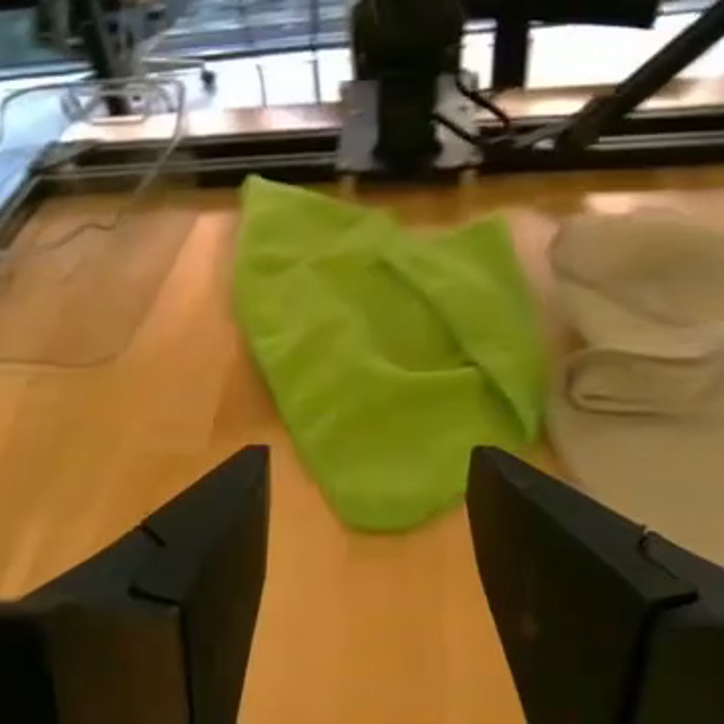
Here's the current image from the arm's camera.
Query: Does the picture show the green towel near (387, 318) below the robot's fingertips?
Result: no
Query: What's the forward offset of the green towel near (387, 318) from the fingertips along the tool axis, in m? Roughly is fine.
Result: 0.33
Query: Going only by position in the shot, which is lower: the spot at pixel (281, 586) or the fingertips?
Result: the spot at pixel (281, 586)
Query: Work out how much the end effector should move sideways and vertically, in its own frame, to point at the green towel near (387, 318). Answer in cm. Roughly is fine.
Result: 4 to the right, 6 down
